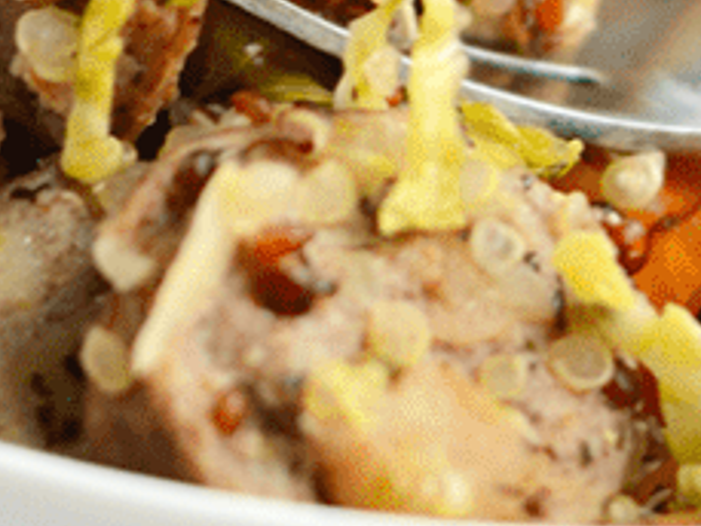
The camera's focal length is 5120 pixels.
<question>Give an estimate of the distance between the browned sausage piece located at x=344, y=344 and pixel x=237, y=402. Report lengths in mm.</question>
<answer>8</answer>
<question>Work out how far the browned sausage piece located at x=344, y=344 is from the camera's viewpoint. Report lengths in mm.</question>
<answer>277</answer>
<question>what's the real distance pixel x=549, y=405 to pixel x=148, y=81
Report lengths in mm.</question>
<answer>30</answer>
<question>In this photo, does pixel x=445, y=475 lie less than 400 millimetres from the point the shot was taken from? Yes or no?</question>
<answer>yes</answer>
